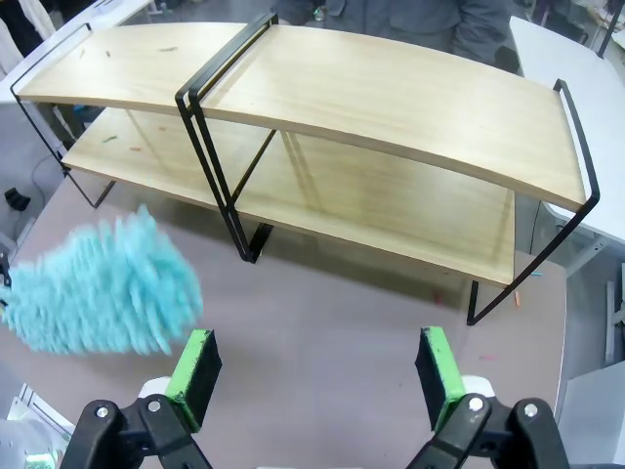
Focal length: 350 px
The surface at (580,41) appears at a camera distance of 187.1 cm.
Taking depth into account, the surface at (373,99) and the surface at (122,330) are 31.5 cm apart.
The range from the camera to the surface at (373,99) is 32.9 cm.
